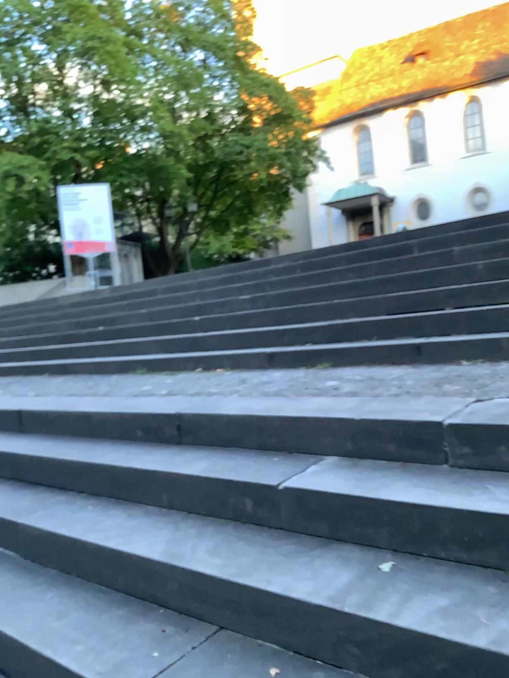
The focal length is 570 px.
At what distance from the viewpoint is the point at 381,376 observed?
2.85 meters

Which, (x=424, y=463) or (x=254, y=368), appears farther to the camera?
(x=254, y=368)

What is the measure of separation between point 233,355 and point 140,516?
2550mm

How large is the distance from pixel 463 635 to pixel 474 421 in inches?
29.3

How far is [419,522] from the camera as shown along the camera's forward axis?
1.50 m

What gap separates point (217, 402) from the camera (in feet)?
8.63

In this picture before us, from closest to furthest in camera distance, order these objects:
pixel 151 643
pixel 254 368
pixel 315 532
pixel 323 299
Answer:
1. pixel 151 643
2. pixel 315 532
3. pixel 254 368
4. pixel 323 299

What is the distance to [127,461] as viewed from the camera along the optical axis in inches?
93.0

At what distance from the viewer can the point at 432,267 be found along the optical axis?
4461 mm

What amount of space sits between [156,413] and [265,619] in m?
1.34

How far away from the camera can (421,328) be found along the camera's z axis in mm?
3744

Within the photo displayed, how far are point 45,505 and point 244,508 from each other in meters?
0.97

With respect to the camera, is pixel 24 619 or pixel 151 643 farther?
pixel 24 619

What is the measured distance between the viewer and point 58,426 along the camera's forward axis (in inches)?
123

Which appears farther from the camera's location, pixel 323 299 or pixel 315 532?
pixel 323 299

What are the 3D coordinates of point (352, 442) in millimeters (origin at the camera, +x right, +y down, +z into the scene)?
(346, 387, 1985)

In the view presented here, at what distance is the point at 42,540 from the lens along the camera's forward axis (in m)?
2.12

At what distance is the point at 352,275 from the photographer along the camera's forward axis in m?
4.93

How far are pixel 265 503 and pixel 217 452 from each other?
1.61ft

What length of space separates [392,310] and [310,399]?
77.2 inches

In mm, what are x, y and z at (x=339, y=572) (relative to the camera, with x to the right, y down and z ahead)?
(222, 620, 1465)

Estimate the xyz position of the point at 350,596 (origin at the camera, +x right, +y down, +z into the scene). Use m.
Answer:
(0.23, 0.63, 1.35)

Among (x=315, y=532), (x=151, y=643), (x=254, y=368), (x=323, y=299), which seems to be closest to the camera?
(x=151, y=643)
